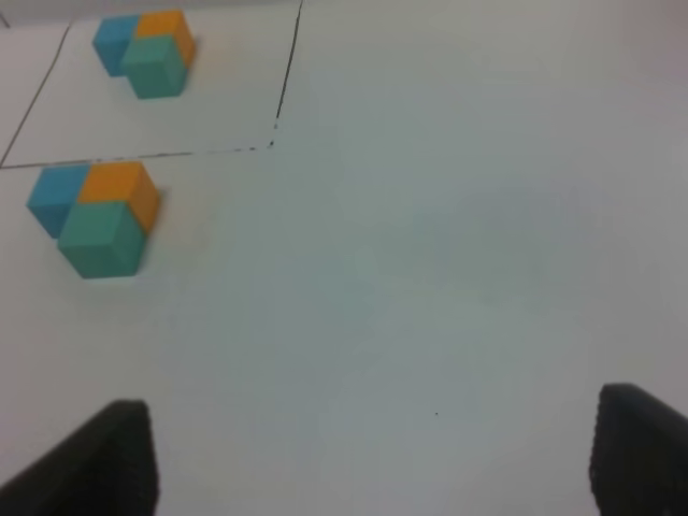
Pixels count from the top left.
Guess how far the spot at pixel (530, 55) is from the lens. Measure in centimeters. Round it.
58 cm
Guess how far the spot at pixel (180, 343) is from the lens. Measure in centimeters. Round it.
43 cm
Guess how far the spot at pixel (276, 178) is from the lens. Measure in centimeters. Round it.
52 cm
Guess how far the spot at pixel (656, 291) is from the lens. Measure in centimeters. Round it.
41 cm
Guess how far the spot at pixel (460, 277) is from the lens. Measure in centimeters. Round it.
44 cm
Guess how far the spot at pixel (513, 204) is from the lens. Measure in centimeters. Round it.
47 cm
